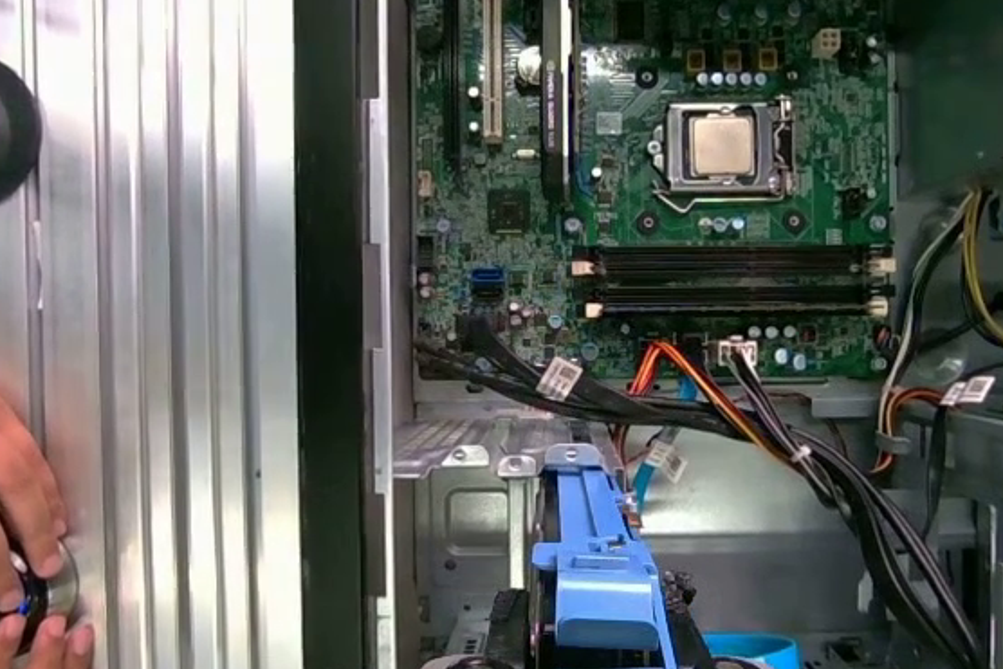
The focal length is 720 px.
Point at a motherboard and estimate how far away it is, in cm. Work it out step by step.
Pixel: (652, 96)
Opposite edges: (415, 141), (887, 136)
Apparent size = √((887 − 415)² + (141 − 136)²) = 472 px
Real size ≈ 24.3 cm
Depth = focal length × real size ÷ apparent size = 720 × 24.3 ÷ 472 = 37.1 cm
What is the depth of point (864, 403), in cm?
37.1
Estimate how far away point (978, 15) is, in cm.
30.1
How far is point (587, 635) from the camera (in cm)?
12.1
